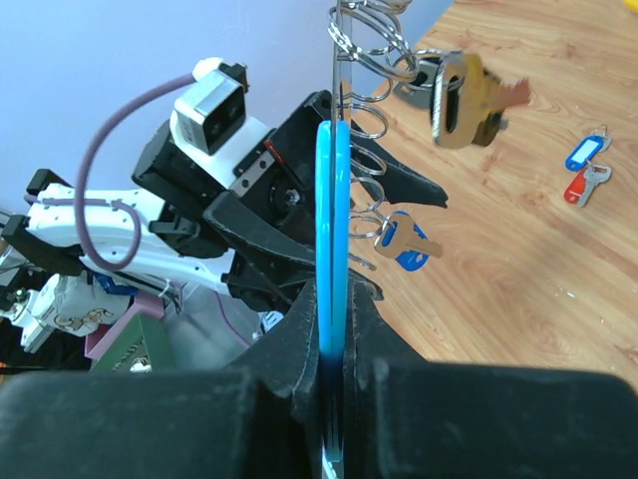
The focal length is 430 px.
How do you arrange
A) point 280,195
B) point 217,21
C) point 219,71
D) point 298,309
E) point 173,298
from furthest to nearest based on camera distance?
point 173,298
point 217,21
point 280,195
point 219,71
point 298,309

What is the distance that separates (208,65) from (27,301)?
1.30m

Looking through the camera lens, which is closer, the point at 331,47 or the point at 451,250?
the point at 451,250

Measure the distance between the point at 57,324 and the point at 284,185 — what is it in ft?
2.63

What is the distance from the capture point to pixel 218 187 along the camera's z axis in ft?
1.18

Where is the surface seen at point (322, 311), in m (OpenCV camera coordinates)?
(0.001, 0.016, 0.095)

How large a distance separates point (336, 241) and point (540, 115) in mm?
554

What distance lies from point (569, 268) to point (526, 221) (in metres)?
0.08

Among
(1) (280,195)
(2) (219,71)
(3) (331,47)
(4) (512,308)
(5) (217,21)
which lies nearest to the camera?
(2) (219,71)

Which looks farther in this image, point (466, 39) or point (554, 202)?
point (466, 39)

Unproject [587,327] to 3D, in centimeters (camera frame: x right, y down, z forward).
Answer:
(26.0, 8.5, 40.2)

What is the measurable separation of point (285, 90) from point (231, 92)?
0.55 meters

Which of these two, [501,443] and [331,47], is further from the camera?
[331,47]

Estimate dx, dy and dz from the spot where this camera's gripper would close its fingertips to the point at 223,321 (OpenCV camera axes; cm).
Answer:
(-17.2, 13.2, 63.5)

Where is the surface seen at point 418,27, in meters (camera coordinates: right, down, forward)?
(0.188, -0.400, 0.795)

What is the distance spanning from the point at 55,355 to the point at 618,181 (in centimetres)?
179.4

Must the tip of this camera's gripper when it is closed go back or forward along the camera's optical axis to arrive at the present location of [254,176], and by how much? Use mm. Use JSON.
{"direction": "forward", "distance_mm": 157}

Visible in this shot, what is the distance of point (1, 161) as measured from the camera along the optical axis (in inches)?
26.77

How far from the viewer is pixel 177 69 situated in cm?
70.1

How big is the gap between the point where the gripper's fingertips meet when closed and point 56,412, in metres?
0.12

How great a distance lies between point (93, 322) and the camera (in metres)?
0.89

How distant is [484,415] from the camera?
0.03 m

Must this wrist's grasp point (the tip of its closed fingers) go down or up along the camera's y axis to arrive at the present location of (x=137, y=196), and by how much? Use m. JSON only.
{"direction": "up", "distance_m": 0.063}

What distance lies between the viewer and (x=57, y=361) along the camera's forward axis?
1.60m

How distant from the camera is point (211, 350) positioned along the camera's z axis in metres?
0.77

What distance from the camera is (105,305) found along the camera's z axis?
2.787 ft

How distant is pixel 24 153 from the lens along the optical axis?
68.6cm
